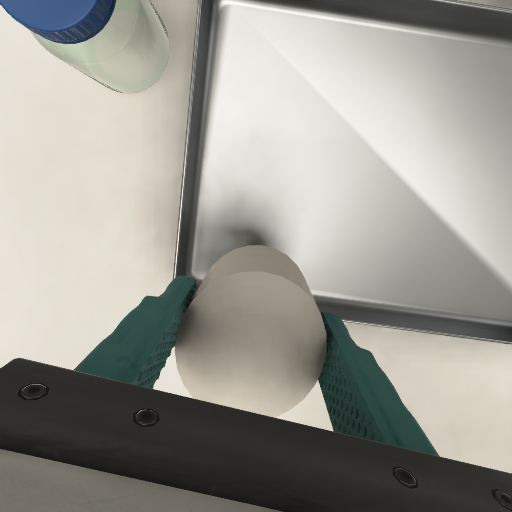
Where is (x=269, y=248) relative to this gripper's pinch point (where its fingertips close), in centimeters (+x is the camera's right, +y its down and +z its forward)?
(0.9, -3.7, 1.7)

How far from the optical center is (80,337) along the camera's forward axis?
29.9 centimetres

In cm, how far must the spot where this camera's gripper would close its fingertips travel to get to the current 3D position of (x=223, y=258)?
3.8

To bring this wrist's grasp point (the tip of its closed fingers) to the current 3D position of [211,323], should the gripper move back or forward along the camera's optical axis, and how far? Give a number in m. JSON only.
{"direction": "back", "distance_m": 0.037}

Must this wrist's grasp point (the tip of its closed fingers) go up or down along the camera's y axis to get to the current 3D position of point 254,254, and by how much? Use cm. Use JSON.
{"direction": "up", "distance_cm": 3.3}

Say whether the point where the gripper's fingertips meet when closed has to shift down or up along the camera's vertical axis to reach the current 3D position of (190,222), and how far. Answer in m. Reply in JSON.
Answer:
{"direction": "up", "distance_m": 0.059}

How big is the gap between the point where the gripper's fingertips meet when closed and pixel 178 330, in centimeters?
4.6

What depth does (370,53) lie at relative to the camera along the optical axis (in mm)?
242

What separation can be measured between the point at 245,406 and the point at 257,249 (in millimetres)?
82

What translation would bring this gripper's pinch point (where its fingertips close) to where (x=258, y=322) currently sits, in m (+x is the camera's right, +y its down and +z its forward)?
(0.002, -0.003, -0.037)

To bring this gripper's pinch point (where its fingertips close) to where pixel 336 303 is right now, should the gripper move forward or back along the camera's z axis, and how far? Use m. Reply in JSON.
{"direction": "forward", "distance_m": 0.100}

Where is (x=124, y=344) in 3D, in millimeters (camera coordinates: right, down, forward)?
(-40, 27, 101)

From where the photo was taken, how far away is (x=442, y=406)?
0.313m

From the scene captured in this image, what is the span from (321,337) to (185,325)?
2.39 inches

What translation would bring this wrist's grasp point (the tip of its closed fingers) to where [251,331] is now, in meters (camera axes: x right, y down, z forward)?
(-0.001, 0.001, -0.036)

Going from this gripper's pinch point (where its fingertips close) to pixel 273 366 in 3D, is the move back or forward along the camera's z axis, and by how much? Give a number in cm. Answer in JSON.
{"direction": "back", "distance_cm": 3.3}

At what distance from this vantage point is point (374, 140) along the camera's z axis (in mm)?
256

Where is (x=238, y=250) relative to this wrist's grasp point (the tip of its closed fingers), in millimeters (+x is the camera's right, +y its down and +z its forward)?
(-9, -35, 14)

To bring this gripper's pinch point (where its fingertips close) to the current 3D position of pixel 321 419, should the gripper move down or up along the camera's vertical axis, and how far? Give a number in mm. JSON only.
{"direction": "down", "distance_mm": 121}

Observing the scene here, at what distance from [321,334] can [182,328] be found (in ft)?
0.204
